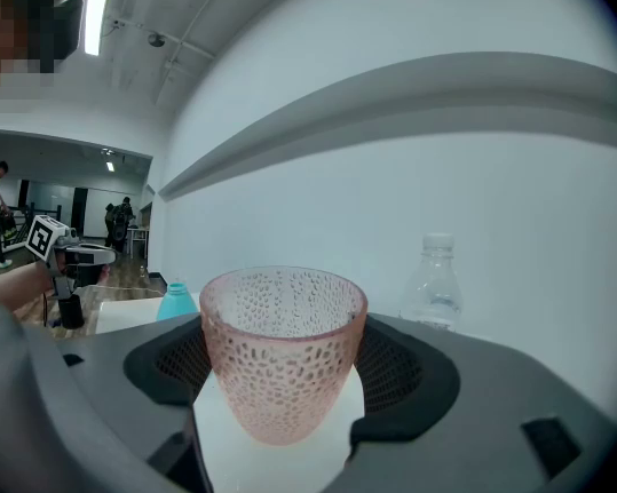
**Quick one: depth of the point at [259, 112]? Tell me briefly.**
Close to 63.5 centimeters.

**Which of the two, the teal container located at [179, 301] or the point at [322, 152], is further from the camera? Tell me briefly.**
The point at [322, 152] is further.

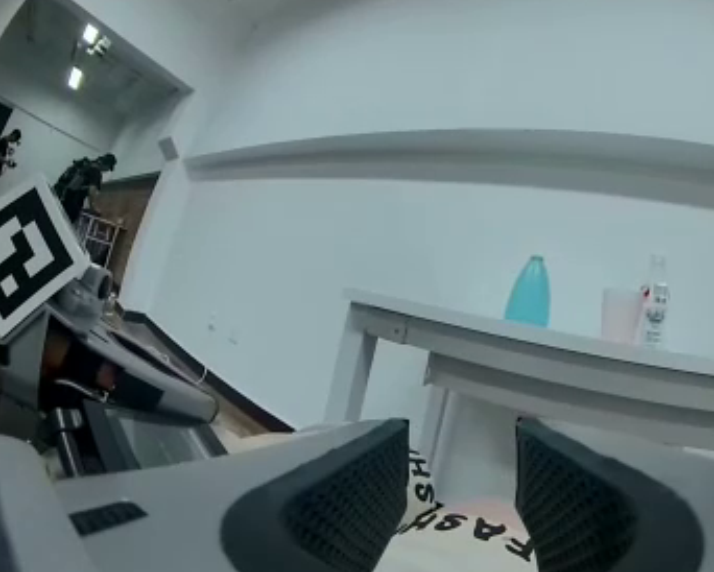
**Quick one: depth of the teal container located at [527, 289]? Tell me briefly.**
Close to 49.8 centimeters.

**Which of the two, the white table located at [573, 360] or the point at [314, 128], is further from the camera? Tell me briefly.**
The point at [314, 128] is further.

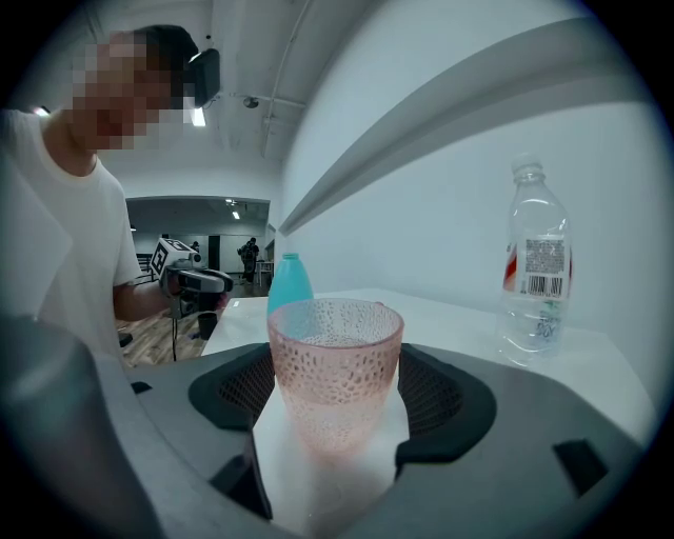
**Quick one: depth of the point at [262, 267]? Tell me briefly.**
Close to 444.4 centimeters.

**Which of the two, the point at [399, 244] or the point at [271, 226], is further from the camera? Tell me briefly.**
The point at [271, 226] is further.

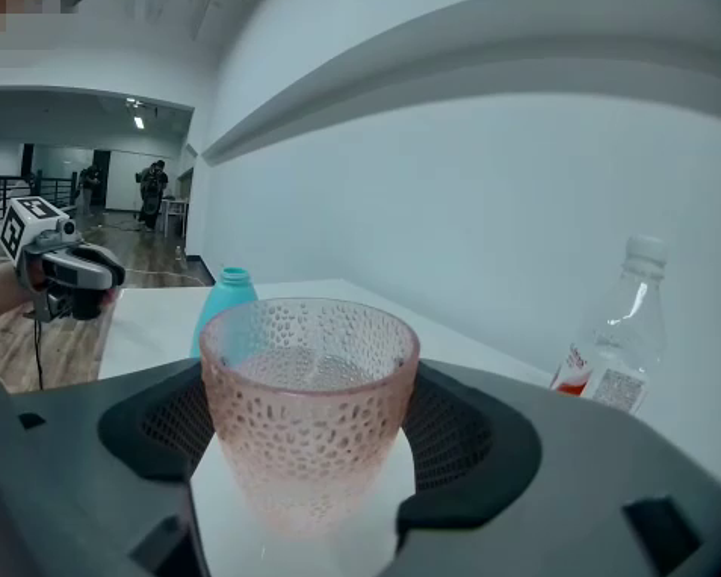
**Quick one: depth of the point at [410, 280]? Tell me briefly.**
Close to 63.5 centimeters.

**Which of the two, the point at [389, 104] or the point at [449, 107], is further from the camera? Tell me briefly.**
The point at [389, 104] is further.

